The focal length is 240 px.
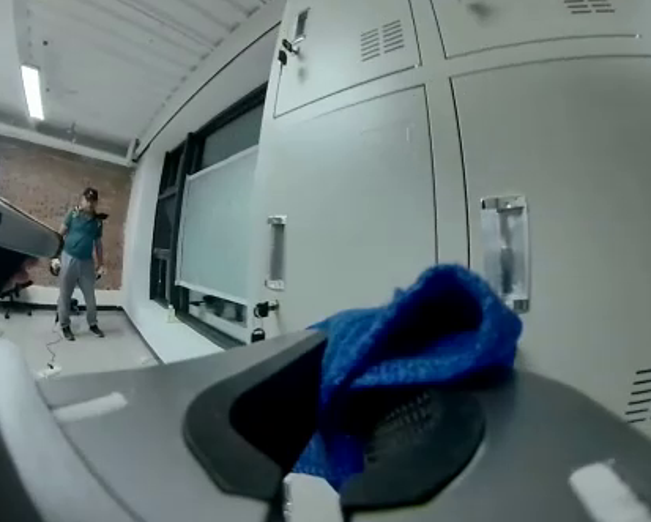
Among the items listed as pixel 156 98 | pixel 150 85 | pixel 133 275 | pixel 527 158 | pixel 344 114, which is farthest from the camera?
pixel 133 275

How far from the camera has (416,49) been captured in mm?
213

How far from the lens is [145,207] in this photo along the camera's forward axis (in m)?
2.863

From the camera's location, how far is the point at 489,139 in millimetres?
181

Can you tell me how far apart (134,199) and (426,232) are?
4.239 m

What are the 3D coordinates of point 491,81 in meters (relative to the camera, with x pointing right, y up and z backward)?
(0.175, 0.183, -0.170)

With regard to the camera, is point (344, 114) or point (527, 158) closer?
point (527, 158)

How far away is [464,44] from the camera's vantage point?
0.179m

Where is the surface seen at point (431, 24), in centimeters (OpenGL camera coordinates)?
(13.6, 30.2, -19.7)

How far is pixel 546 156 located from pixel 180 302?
10.108ft

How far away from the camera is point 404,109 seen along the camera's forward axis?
0.230 metres

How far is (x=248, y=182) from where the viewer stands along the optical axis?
1.791 m

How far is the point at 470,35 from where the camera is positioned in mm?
172

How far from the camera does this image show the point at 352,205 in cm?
27.5

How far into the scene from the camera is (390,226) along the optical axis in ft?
0.814

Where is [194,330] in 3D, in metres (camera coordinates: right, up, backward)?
(-1.222, -0.680, -2.123)

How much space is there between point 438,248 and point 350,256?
10.0cm

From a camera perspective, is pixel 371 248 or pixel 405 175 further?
pixel 371 248

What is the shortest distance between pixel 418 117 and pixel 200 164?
9.828 feet

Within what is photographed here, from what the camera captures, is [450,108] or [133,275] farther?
[133,275]

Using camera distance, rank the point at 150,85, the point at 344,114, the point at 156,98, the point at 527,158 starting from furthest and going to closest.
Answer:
the point at 156,98 > the point at 150,85 > the point at 344,114 > the point at 527,158

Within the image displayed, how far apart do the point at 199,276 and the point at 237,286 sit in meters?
0.691

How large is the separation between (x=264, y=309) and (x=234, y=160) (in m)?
2.028
